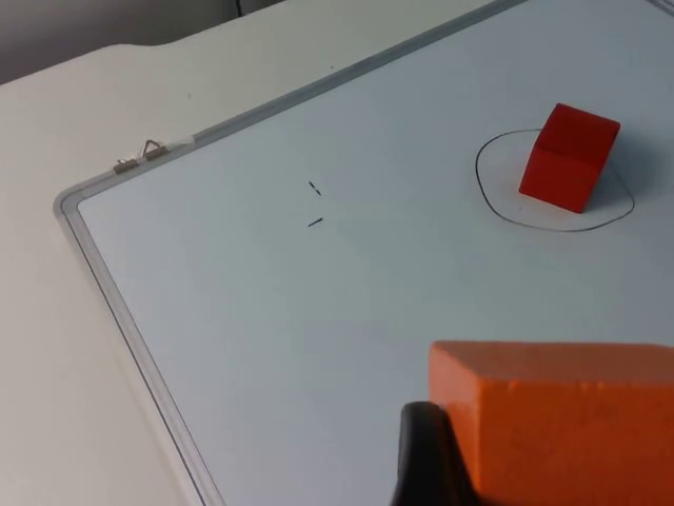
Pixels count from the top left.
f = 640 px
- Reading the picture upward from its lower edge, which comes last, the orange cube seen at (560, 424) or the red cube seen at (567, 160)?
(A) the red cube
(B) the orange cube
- A
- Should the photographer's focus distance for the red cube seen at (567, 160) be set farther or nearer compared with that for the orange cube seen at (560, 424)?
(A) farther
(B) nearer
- A
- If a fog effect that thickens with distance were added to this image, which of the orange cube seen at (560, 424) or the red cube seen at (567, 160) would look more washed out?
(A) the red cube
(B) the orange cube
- A
